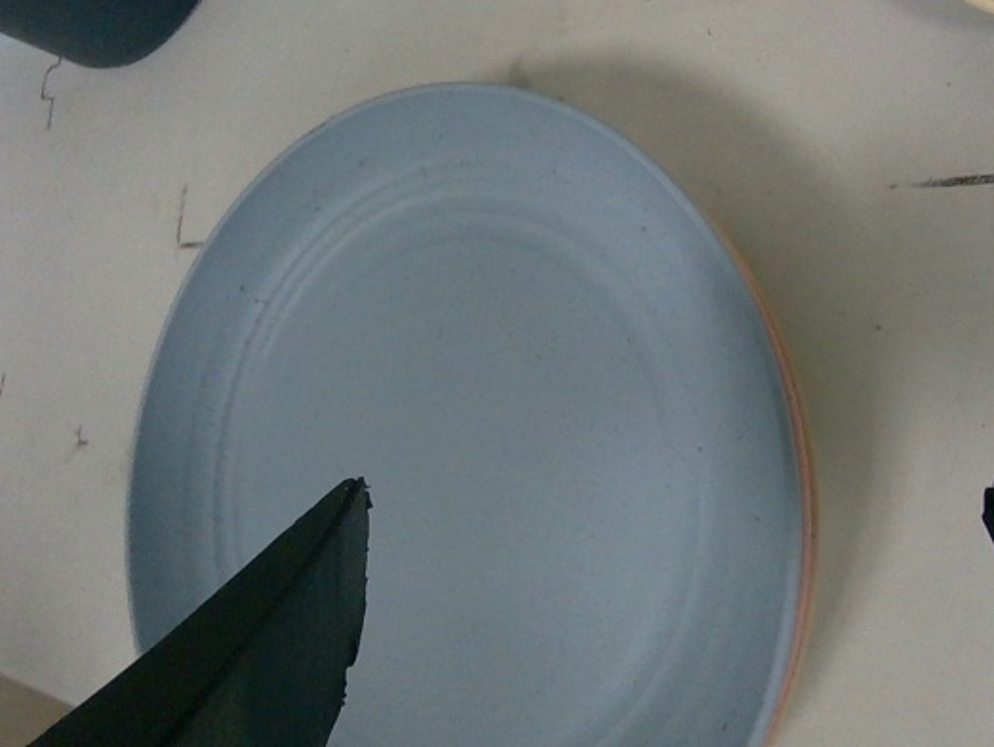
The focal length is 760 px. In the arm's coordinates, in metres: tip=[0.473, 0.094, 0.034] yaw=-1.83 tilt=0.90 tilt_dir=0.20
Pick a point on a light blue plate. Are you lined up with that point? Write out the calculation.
Light blue plate: at (463, 305)
Going straight down, the gripper lands at: (788, 497)
Offset right in the picture ~ -0.105 m
Offset up in the picture ~ 0.059 m
Picture right, in the arm's axes = (cos(yaw), sin(yaw)) = (cos(-1.83), sin(-1.83)) = (-0.256, -0.967)
Picture up, in the arm's axes = (-sin(yaw), cos(yaw)) = (0.967, -0.256)
Move = offset right * picture right + offset up * picture up = -0.105 * (-0.256, -0.967) + 0.059 * (0.967, -0.256) = (0.084, 0.086) m
Target = tip + move = (0.473, 0.094) + (0.084, 0.086) = (0.557, 0.180) m
Length of the move = sqrt(0.084**2 + 0.086**2) = 0.120 m
Lined up (within 0.02 m)? 0.120 >= 0.02, so no
